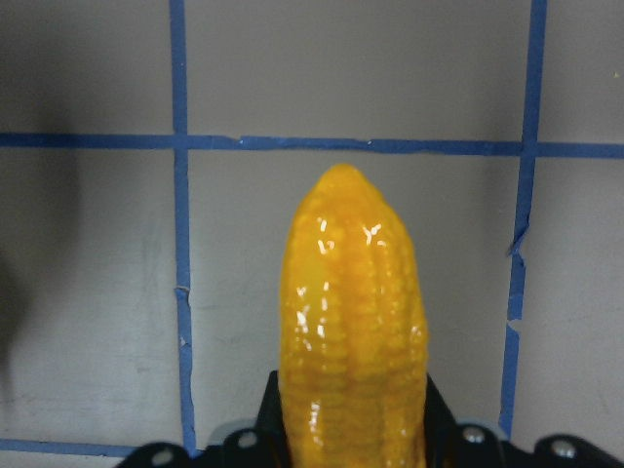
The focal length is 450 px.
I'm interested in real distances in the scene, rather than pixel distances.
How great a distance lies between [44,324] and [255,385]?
0.164 m

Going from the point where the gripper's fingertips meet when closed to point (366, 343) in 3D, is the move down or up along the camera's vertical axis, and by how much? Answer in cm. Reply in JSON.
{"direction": "up", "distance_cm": 3.1}

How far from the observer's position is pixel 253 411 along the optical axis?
1.108 feet

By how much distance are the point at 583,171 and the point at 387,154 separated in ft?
0.429

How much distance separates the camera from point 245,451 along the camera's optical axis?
0.106m

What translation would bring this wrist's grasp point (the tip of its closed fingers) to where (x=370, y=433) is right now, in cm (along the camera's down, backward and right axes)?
(-0.7, 4.2, 0.3)

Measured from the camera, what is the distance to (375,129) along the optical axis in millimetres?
302

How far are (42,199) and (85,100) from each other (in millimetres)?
77

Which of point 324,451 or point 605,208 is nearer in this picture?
point 324,451

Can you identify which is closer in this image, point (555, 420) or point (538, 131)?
point (538, 131)

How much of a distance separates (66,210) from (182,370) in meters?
0.143

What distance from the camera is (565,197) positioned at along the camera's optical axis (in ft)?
0.994

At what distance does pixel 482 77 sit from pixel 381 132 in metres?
0.073

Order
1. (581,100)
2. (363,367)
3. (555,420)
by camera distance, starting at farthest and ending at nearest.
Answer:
1. (555,420)
2. (581,100)
3. (363,367)

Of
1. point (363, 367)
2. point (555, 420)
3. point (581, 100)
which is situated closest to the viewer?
point (363, 367)

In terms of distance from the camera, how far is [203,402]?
0.339 metres

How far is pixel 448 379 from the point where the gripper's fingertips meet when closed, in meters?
0.193

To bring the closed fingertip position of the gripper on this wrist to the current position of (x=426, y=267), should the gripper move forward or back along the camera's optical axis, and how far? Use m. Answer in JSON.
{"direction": "forward", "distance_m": 0.155}

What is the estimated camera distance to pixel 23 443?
351 mm

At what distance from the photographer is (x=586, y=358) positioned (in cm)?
32.0

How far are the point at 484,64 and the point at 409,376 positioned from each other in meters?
0.241

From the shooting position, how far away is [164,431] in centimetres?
34.4

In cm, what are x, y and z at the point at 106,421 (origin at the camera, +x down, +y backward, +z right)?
(14.7, -34.5, -16.2)

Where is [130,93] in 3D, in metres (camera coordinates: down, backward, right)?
(-0.094, -0.305, -0.127)

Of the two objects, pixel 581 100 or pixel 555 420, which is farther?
pixel 555 420

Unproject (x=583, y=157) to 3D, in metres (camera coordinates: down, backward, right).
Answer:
(-0.049, -0.299, 0.176)

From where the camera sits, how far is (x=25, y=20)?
301 mm
